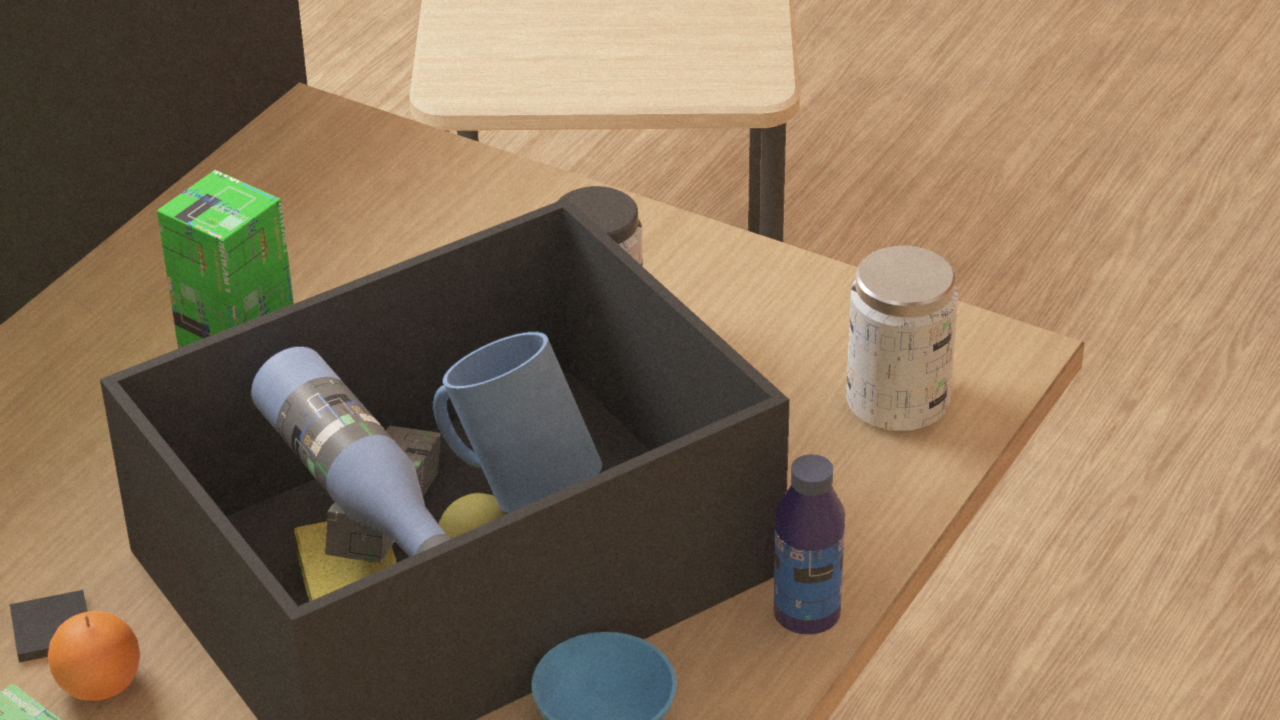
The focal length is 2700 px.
Seen from the camera, the mug @ (517, 420) lies at a depth of 1.9 m.
The camera depth at the tile @ (42, 622) is 2.0 m.
The camera depth at the bottle @ (345, 448) is 1.9 m.
The real-world distance between the tile @ (42, 622) and the spot at (727, 376) is approximately 0.5 m.
The jar @ (901, 338) sits 2.1 m from the camera.
The range from the camera to the spot at (698, 462) is 1.9 m.
In the real scene, the mug @ (517, 420) and the jar @ (901, 338) are separated by 0.3 m, point to point.
